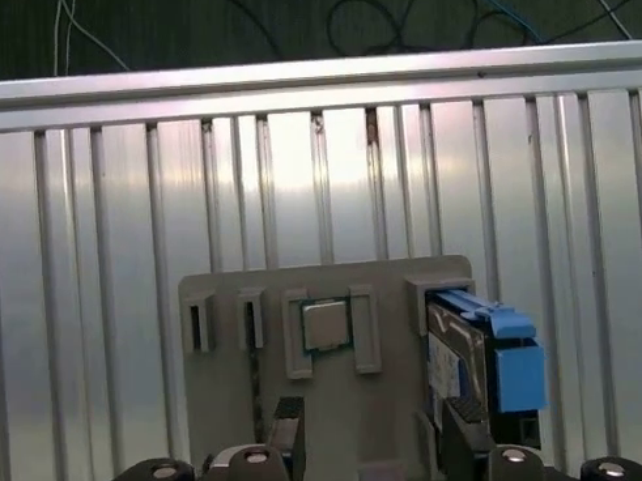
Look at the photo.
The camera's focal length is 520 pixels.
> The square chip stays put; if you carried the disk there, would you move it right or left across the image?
Left.
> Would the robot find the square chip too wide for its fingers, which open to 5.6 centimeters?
No.
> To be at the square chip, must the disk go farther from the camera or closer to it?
Farther.
